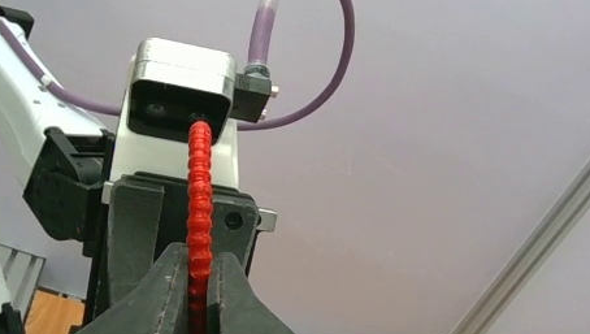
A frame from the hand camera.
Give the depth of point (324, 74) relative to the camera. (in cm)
77.6 cm.
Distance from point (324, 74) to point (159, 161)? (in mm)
555 mm.
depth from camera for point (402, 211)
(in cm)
89.4 cm.
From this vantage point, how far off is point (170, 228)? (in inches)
9.2 in.
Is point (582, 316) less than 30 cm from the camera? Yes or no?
No.
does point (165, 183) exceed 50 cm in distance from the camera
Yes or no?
No.
